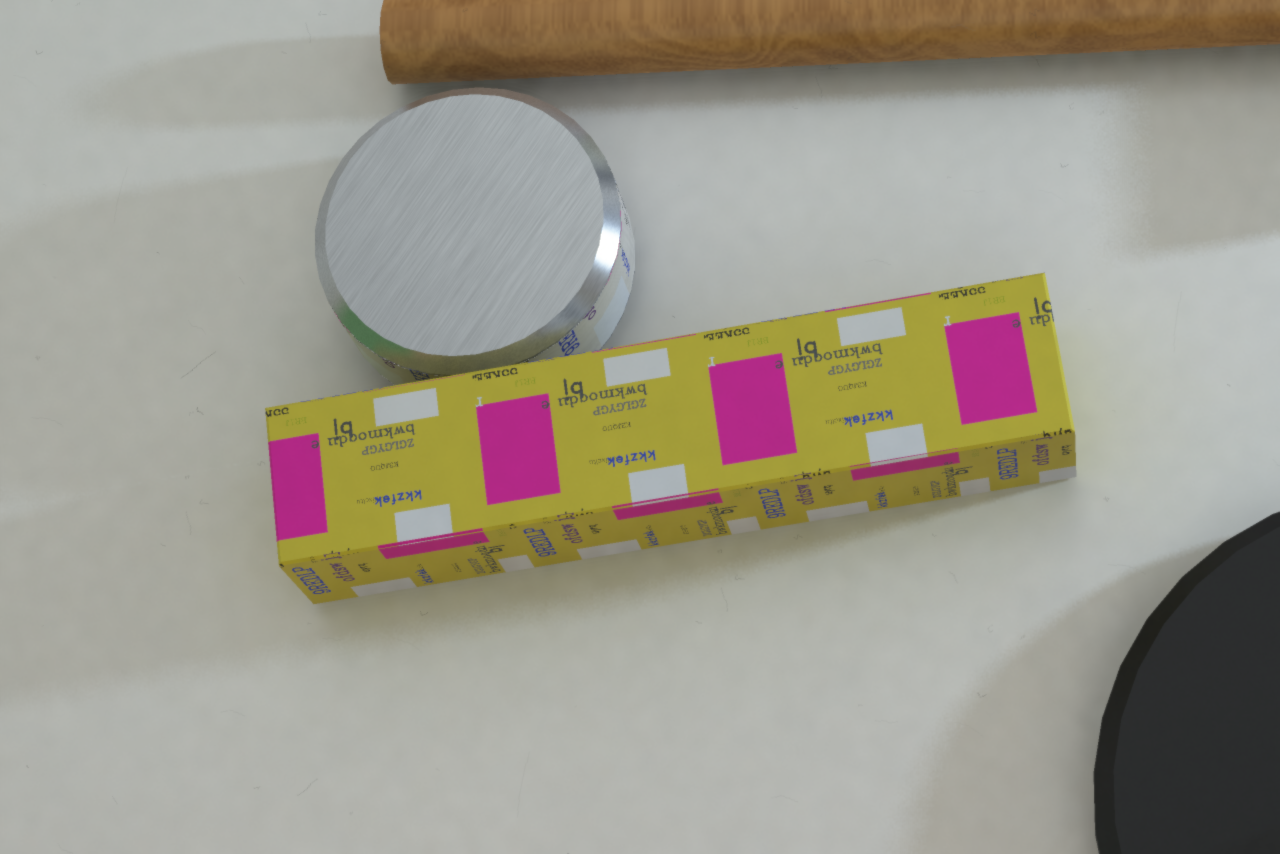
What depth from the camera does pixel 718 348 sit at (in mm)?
774

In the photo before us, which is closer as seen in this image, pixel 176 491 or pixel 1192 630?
pixel 1192 630

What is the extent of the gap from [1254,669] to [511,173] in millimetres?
237

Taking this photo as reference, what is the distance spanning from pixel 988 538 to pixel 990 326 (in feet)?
0.20

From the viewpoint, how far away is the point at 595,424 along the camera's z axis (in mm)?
772

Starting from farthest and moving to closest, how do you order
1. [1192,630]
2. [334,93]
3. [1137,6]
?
[334,93], [1137,6], [1192,630]

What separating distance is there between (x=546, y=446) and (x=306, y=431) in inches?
2.56

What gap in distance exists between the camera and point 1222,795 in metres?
0.74

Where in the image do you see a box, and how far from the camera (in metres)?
(671, 440), 0.768 metres

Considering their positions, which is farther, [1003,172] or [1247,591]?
[1003,172]

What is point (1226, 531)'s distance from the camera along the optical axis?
77.7 cm

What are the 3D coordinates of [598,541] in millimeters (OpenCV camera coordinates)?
(-11, 31, 787)

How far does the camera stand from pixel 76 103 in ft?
2.86

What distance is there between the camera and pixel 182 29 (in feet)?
2.87

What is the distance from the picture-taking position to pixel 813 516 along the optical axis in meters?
0.79

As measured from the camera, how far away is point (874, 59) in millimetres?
825

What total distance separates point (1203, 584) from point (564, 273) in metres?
0.19

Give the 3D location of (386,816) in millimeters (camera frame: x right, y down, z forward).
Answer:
(-67, 103, 785)
